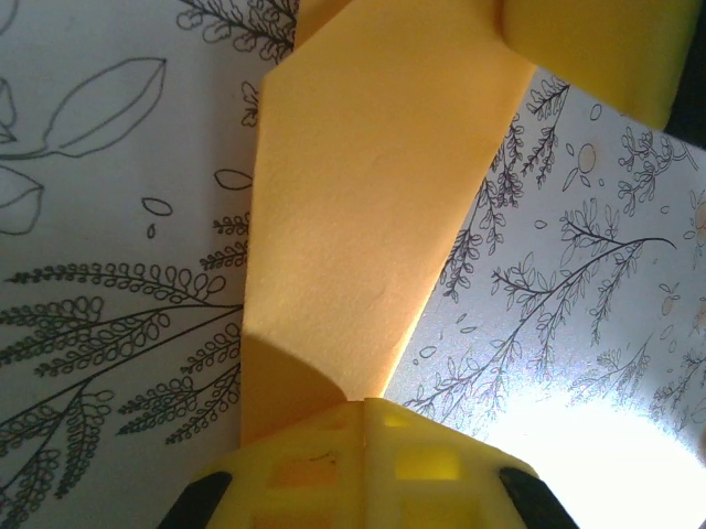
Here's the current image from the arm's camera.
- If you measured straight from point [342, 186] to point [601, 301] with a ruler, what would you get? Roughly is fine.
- About 0.11 metres.
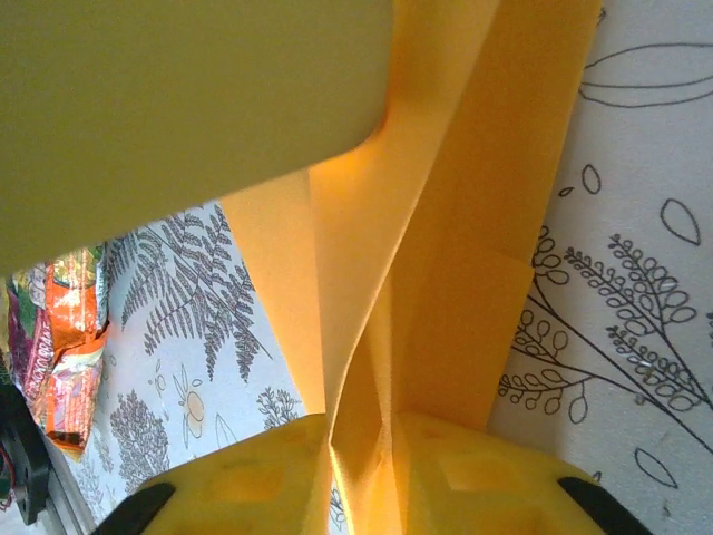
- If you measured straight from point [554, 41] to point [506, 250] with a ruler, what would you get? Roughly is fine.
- About 0.03 metres.
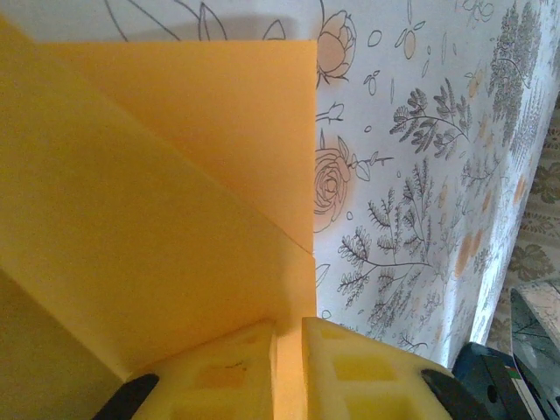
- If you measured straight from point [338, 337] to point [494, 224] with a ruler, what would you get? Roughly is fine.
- About 0.35 metres.
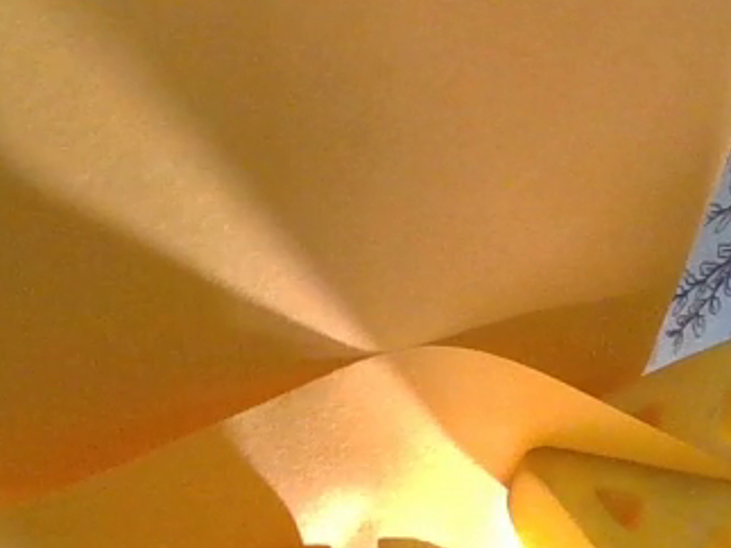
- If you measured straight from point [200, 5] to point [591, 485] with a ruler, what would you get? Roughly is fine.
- About 0.07 metres.
